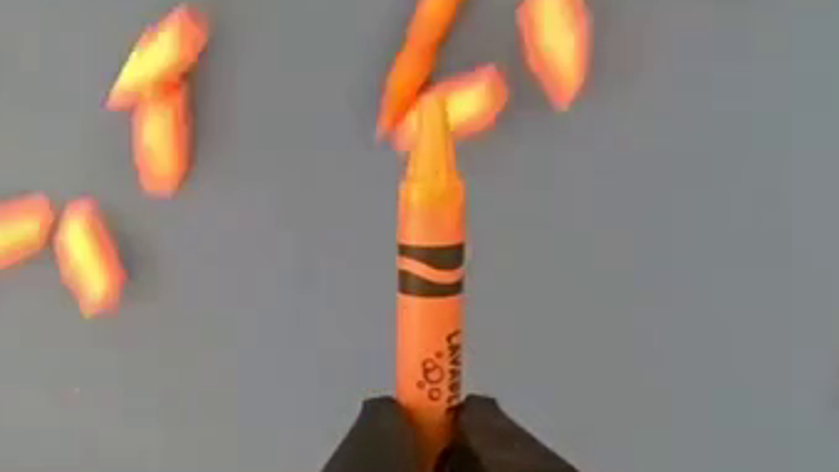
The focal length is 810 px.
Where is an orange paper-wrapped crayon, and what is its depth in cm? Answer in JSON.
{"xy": [85, 243], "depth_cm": 21.8}
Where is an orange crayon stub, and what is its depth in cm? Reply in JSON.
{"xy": [1, 236], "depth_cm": 21.7}
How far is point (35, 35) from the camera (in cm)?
20.1
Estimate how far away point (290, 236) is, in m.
0.216
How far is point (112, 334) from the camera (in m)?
0.236
